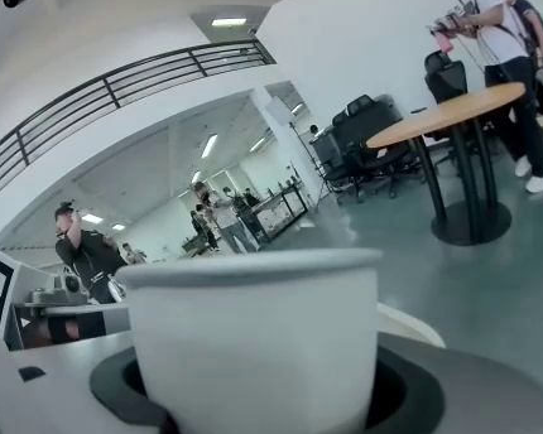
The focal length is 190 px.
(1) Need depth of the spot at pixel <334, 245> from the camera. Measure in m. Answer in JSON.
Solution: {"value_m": 1.79}
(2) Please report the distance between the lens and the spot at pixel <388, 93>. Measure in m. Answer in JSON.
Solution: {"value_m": 2.23}
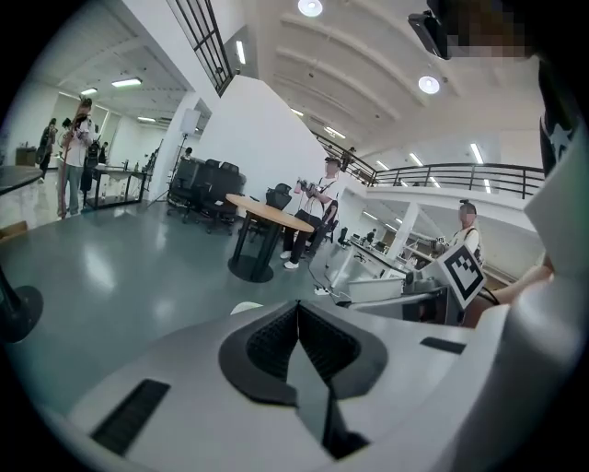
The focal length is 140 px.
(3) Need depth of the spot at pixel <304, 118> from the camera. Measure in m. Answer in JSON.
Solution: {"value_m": 5.78}
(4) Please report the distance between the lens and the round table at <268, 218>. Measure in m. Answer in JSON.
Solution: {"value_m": 0.99}
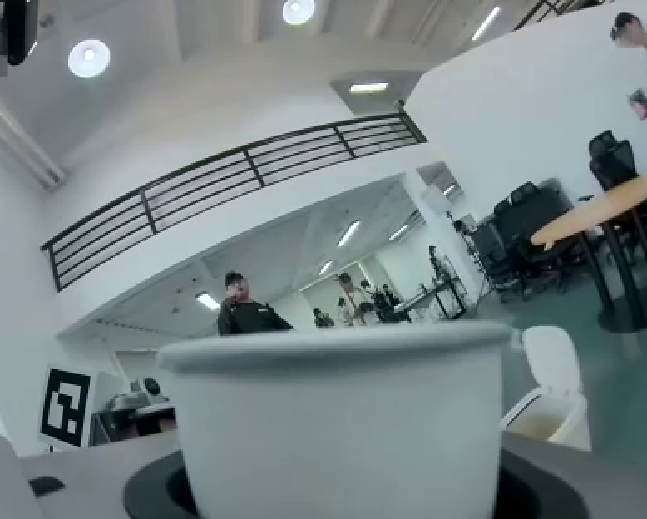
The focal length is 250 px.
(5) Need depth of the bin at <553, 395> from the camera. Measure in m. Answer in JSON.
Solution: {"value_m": 0.53}
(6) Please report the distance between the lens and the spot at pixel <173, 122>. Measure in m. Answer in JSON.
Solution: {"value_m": 3.37}
